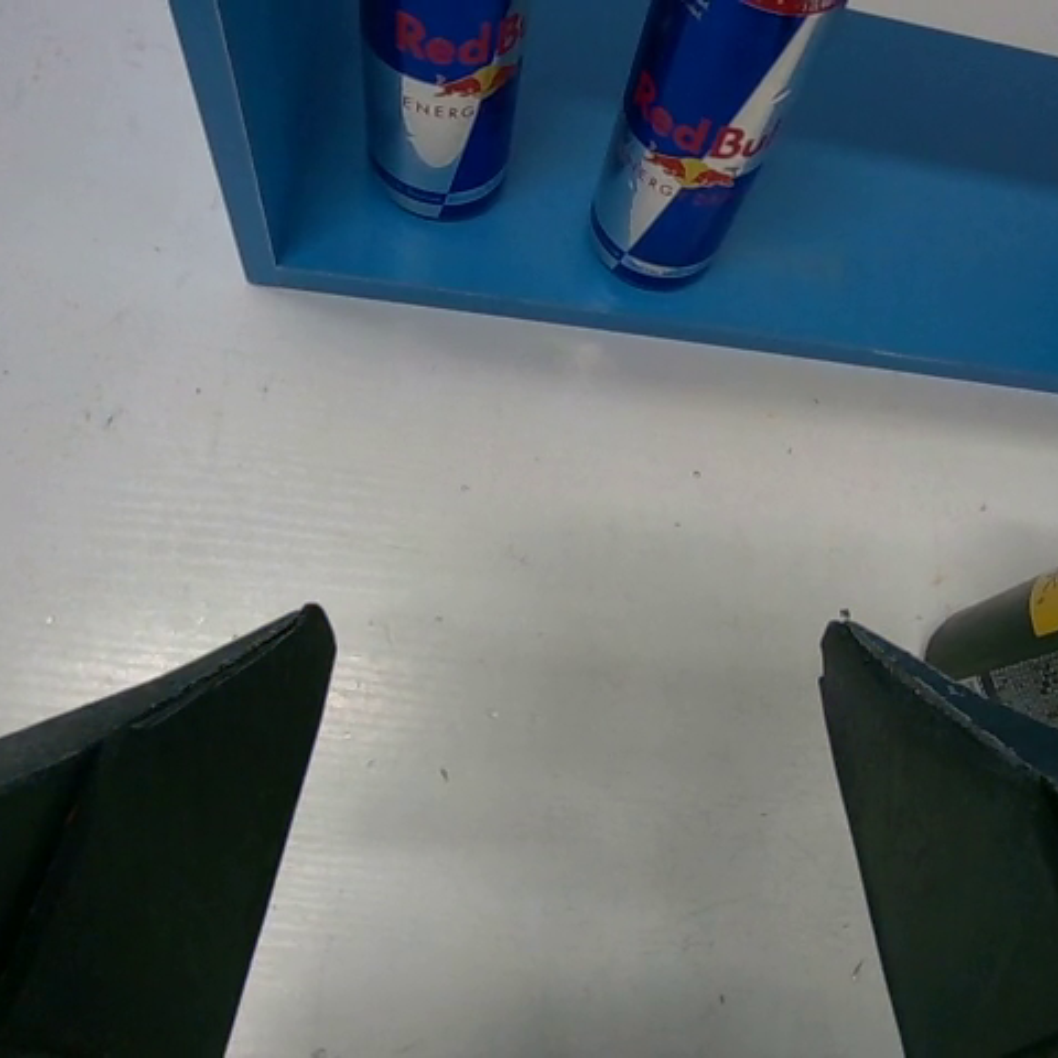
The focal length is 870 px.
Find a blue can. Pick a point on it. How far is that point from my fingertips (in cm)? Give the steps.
Where the fingertips would meet: pixel (572, 637), depth ≈ 14.9 cm
Blue can: pixel (441, 56), depth ≈ 25.9 cm
Forward = object depth - fingertip depth = 25.9 - 14.9 = 11.0 cm
Right of the fingertips ≈ -4.4 cm
Down from the fingertips ≈ -16.2 cm
Straight-line distance = √(forward² + right² + down²) = √(11.0² + (-4.4)² + (-16.2)²) = 20.1 cm
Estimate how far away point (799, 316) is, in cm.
35.4
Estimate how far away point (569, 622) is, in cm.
29.9
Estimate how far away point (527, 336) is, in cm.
33.4
